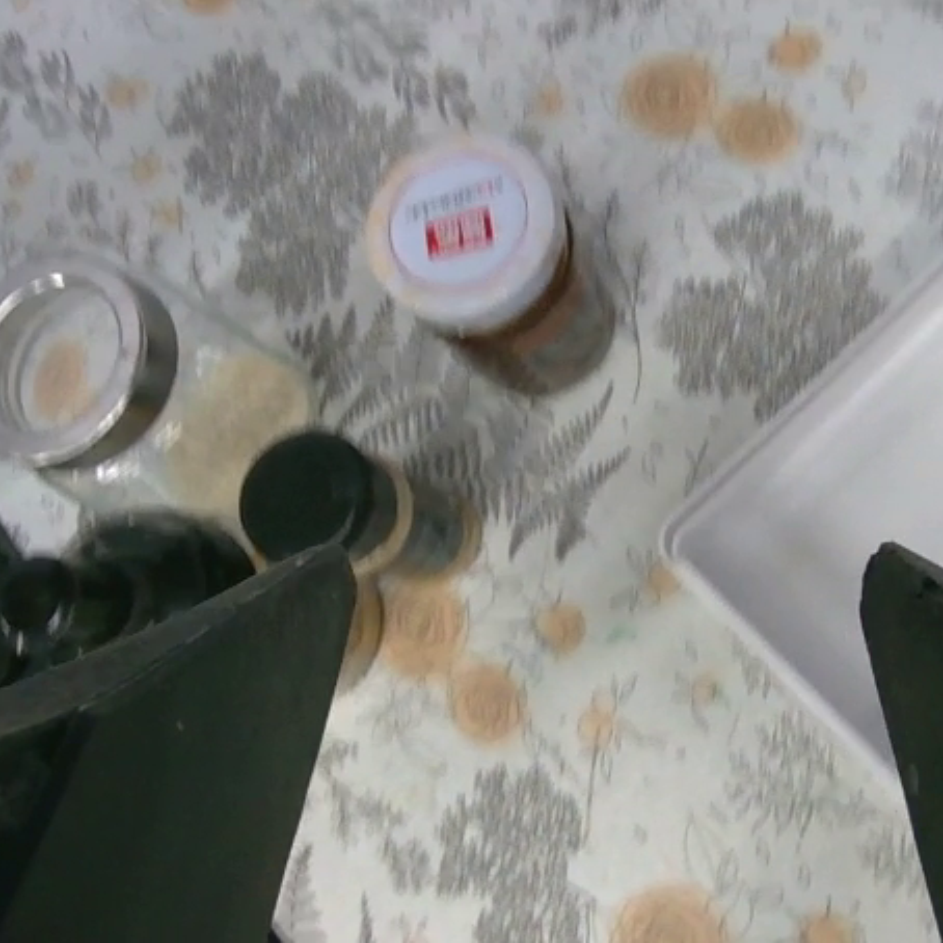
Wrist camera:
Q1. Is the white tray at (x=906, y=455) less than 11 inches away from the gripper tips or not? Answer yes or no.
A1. yes

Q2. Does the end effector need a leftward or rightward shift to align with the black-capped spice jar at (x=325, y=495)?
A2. Easy: left.

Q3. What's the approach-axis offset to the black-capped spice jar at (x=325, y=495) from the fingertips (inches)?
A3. Approx. 2.8 inches.

